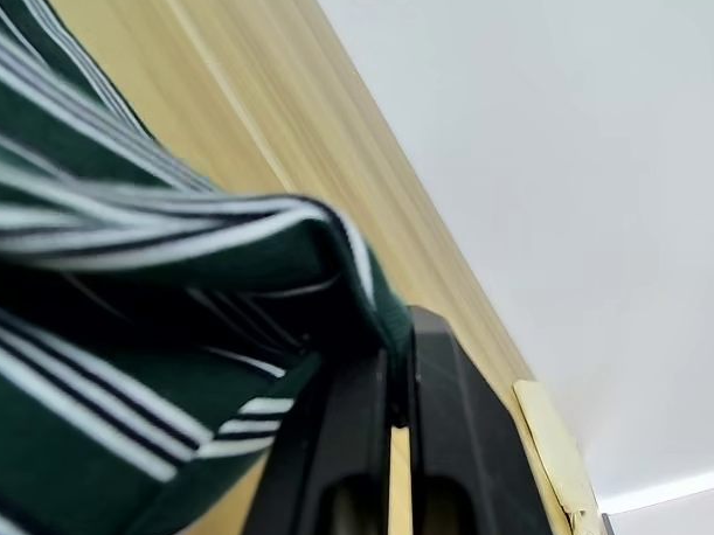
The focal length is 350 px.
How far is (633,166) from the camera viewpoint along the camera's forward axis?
48.5 cm

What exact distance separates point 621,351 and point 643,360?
0.138ft

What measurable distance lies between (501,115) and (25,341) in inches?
21.60

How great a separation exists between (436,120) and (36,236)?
516mm

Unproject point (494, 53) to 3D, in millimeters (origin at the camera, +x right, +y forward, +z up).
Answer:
(179, 477, 278)

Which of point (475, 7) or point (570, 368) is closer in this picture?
point (475, 7)

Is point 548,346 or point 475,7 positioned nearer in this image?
point 475,7

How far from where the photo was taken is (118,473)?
2.91 inches

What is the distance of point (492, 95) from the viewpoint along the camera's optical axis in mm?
493

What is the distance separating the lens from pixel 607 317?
0.574 meters

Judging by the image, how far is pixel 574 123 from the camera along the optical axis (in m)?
0.484

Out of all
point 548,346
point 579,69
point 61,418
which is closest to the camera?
point 61,418

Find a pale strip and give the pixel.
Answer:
(554, 452)

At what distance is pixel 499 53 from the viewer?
475mm

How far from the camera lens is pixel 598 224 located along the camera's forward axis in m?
0.523

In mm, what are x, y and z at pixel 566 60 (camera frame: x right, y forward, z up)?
(266, 462, 263)

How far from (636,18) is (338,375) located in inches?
23.39

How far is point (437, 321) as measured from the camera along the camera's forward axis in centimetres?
7.7
